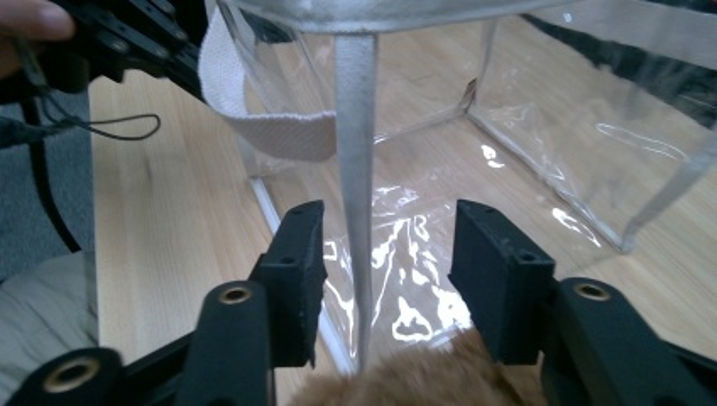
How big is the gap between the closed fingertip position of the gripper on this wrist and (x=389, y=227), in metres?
0.188

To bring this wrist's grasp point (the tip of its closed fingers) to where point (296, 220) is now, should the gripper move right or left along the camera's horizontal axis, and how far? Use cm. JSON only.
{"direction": "left", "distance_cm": 2.4}

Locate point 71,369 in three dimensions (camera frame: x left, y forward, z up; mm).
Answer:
(43, 55, -25)

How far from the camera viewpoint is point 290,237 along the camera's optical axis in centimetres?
8.2

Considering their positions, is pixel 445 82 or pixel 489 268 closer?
pixel 489 268

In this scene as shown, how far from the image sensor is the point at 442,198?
12.68 inches

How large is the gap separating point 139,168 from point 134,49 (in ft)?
0.467

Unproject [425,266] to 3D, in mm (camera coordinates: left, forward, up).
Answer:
(-51, 277, -48)

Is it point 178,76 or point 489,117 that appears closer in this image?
point 178,76

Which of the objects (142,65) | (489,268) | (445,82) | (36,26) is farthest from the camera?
(445,82)

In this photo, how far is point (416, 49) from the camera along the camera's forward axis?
1.613ft

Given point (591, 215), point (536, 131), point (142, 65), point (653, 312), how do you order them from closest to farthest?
point (142, 65) → point (653, 312) → point (591, 215) → point (536, 131)

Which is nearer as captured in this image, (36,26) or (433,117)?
(36,26)

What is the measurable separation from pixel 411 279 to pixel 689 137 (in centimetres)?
35.8

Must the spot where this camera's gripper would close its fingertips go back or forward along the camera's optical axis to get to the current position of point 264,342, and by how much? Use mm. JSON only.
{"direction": "back", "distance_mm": 57}

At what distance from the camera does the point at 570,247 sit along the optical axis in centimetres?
29.2

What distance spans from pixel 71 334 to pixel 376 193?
285 mm

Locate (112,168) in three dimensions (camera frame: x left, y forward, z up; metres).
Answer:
(0.225, 0.335, 0.032)

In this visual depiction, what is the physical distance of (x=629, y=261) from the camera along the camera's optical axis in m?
0.286

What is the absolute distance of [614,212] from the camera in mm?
318

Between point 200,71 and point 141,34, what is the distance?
5.6 centimetres

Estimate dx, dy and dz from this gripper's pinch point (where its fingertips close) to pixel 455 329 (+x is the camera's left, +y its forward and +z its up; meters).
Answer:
(-0.057, 0.133, -0.078)

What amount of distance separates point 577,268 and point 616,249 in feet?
0.141

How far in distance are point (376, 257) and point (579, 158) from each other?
0.237 m

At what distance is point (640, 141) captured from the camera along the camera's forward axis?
1.258ft

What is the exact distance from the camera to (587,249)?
0.292 m

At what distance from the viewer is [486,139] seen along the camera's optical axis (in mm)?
376
